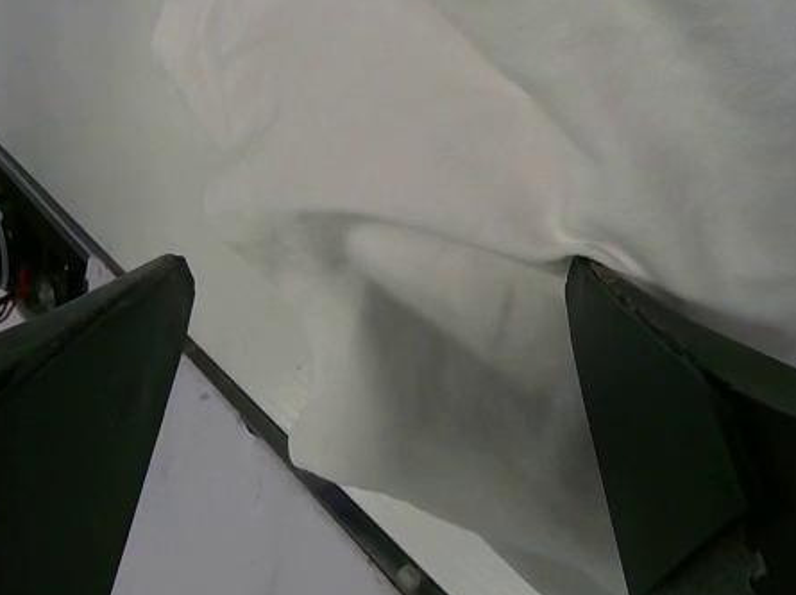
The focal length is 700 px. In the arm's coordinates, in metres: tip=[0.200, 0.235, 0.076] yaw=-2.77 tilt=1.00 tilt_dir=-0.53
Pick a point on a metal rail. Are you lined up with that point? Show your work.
Metal rail: at (33, 220)
Spot straight below the gripper: (444, 255)
Gap right in the image ≈ -0.383 m
Gap up in the image ≈ -0.054 m, after correcting for the viewing angle (in raw pixels, the point is above the landing spot)
Image right, in the arm's axes = (cos(yaw), sin(yaw)) = (cos(-2.77), sin(-2.77)) = (-0.932, -0.363)
Image up, in the arm's axes = (-sin(yaw), cos(yaw)) = (0.363, -0.932)
Move = gap right · image right + gap up · image up = -0.383 · (-0.932, -0.363) + (-0.054) · (0.363, -0.932) = (0.337, 0.189) m
Target = tip + move = (0.200, 0.235) + (0.337, 0.189) = (0.537, 0.424) m
Distance to move = √(0.337² + 0.189²) = 0.386 m
Lined up (within 0.02 m)? 0.386 ≥ 0.02, so no
